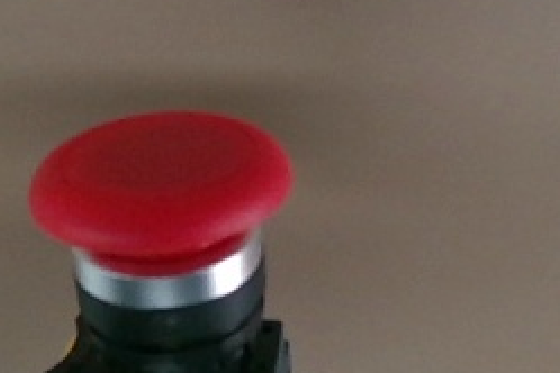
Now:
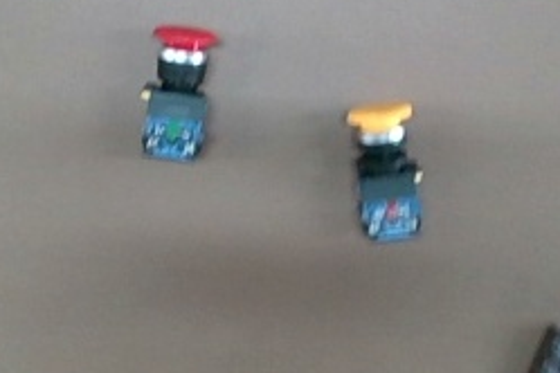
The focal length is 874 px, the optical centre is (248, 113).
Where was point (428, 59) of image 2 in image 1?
out of view
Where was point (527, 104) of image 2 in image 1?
out of view
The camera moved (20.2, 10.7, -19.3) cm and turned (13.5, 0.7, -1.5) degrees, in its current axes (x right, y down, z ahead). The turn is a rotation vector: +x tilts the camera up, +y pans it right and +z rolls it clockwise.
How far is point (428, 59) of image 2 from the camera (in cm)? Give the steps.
In image 1: out of view, so can't triangulate
Estimated depth ≈ 53.6 cm
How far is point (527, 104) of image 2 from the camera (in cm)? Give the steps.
In image 1: out of view, so can't triangulate
Estimated depth ≈ 53.7 cm
